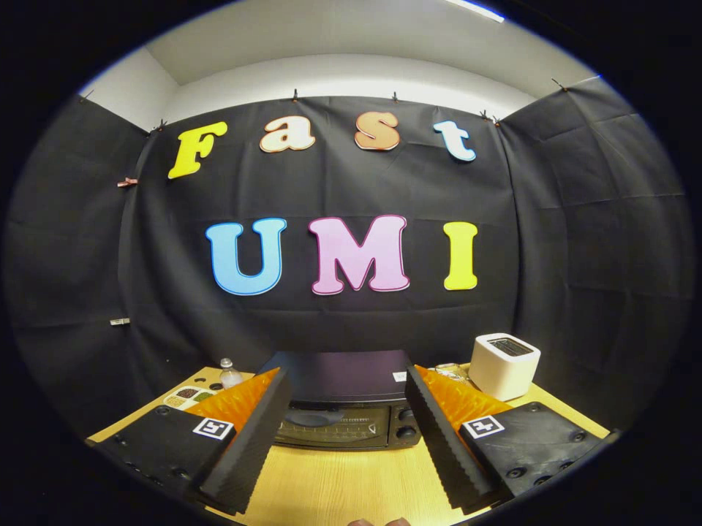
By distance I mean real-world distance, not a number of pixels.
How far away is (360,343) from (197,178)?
1.041 metres

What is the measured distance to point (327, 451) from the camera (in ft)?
1.099

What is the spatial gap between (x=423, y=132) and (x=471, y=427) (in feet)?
3.917

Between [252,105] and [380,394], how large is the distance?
1369 millimetres

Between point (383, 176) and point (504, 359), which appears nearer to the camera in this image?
point (504, 359)

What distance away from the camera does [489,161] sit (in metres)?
0.936

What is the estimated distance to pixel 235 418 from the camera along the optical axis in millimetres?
72

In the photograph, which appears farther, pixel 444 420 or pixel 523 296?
pixel 523 296

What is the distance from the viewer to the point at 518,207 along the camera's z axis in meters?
0.921

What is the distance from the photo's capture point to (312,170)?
34.26 inches

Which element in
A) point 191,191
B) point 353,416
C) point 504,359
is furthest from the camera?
point 191,191

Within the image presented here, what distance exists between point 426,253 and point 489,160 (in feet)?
2.210

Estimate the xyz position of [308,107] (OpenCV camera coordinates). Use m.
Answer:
(-0.194, -0.834, 0.878)

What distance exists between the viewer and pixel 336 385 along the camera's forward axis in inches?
15.00

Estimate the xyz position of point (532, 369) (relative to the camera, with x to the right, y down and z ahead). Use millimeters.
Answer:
(459, 297, 410)

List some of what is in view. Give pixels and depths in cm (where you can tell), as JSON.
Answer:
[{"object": "light wooden desk", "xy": [341, 482]}, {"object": "sectioned snack tray", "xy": [189, 396], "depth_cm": 48.1}, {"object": "bottle", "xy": [229, 374], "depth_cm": 47.2}, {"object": "white toaster", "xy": [505, 365], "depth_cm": 43.5}, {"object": "black toaster oven", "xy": [341, 409], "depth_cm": 31.6}]

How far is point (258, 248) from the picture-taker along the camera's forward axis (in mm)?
846

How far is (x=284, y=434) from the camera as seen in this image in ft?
1.064
